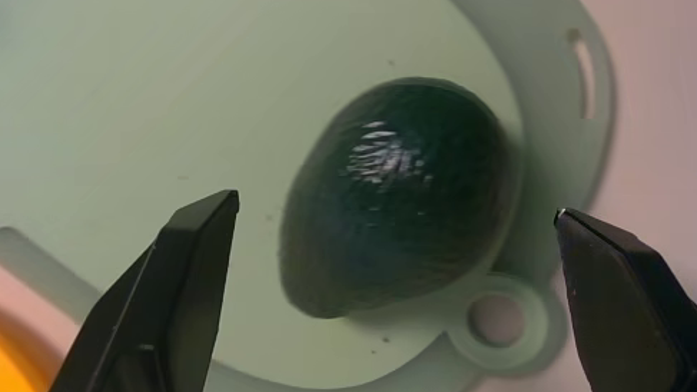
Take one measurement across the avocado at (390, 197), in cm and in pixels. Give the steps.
Real size ≈ 5.5 cm
Edges: (363, 95), (416, 296)
Apparent size = sqrt((416 - 363)^2 + (296 - 95)^2) = 208 px
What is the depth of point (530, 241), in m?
0.191
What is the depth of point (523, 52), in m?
0.180
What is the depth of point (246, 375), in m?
0.235
